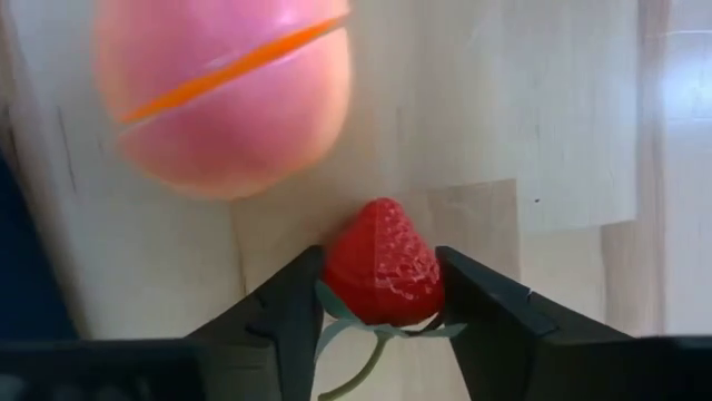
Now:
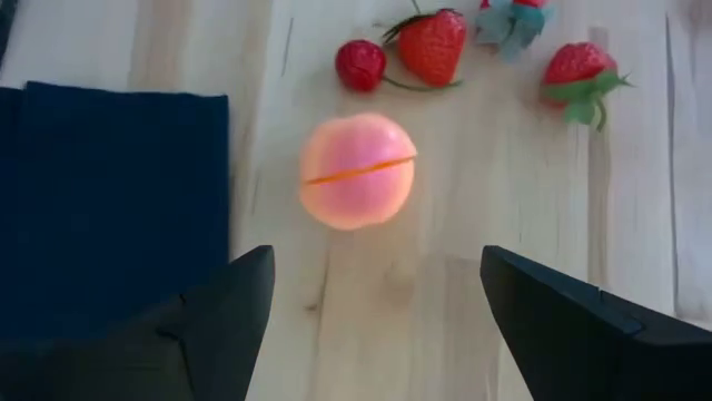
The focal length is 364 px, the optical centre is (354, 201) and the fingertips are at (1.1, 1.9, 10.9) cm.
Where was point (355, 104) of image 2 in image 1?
out of view
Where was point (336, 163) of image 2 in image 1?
[156, 72]
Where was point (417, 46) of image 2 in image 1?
out of view
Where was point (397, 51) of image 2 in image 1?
out of view
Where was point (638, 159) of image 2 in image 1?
out of view
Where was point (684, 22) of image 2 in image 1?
out of view
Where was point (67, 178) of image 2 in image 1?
out of view
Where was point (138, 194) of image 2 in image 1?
out of view
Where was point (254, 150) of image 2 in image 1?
[28, 71]
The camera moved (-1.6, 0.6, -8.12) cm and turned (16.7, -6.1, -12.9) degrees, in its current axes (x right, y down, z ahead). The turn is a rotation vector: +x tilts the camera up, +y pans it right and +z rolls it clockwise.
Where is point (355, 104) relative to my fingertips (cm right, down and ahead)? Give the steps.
In image 1: out of view, so can't triangulate
Depth by eye ≈ 19.7 cm
Right of the camera = (x − centre x) × depth / focal length = (355 − 354) × 19.7 / 364 = 0.1 cm
Down from the camera = (y − centre y) × depth / focal length = (104 − 201) × 19.7 / 364 = -5.2 cm
From the fingertips = (right, down, depth) − fingertips = (0.1, -5.2, 19.7) − (1.1, 1.9, 10.9) = (-1.0, -7.1, 8.8) cm
Between the fingers? no
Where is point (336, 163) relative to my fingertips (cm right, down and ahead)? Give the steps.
In image 1: (156, 72)
Lens distortion: small
Without the rotation = (156, 72) rotated by (-16.7, 6.1, 12.9) degrees = (233, 154)
Shift in x = 233 − 336 = -103 px
Pixels from centre = 233 − 354 = -121 px
Depth = (focal length × move right − pixels from centre × move ahead) / shift = (364 × (-1.6) − (-121) × (-8.12)) / (-103) = (-582.4 − 982.52) / (-103) = -1564.92 / (-103) = 15.2 cm
Right of the camera = (x − centre x) × depth / focal length = (336 − 354) × 15.2 / 364 = -0.8 cm
Down from the camera = (y − centre y) × depth / focal length = (163 − 201) × 15.2 / 364 = -1.6 cm
From the fingertips = (right, down, depth) − fingertips = (-0.8, -1.6, 15.2) − (1.1, 1.9, 10.9) = (-1.9, -3.5, 4.3) cm
Between the fingers? no
